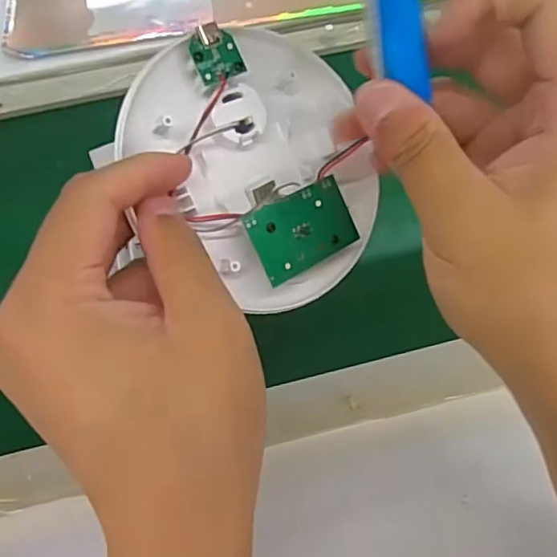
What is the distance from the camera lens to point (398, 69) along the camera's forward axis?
188 mm

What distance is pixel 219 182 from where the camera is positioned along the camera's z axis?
22.4cm

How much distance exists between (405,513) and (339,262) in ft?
0.508

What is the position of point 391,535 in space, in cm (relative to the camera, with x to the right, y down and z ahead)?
(5.9, 13.5, 30.3)

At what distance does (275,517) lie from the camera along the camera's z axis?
0.295m

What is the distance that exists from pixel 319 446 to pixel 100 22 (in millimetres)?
437

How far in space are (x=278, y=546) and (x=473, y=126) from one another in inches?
8.61

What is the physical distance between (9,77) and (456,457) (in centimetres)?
46.8

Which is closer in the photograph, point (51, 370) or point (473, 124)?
point (51, 370)

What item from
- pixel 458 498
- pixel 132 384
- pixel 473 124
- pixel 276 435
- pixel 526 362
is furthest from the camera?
pixel 276 435

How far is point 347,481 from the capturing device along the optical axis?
0.311 m

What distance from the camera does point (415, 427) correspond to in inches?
12.67

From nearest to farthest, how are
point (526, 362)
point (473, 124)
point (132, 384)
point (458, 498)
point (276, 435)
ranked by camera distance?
point (132, 384) < point (526, 362) < point (473, 124) < point (458, 498) < point (276, 435)

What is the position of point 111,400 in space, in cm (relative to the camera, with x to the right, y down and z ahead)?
(-4.6, 3.4, 15.8)

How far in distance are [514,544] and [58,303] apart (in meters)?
0.262

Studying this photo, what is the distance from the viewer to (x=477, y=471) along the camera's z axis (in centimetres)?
31.1

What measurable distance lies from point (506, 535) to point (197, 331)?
222mm

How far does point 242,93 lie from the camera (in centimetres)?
22.1

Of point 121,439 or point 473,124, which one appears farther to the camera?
point 473,124

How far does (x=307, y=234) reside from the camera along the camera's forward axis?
0.221 m

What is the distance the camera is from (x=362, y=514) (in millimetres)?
306

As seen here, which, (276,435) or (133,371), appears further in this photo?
(276,435)

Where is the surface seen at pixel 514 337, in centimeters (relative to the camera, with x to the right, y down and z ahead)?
(7.3, 1.8, 17.7)
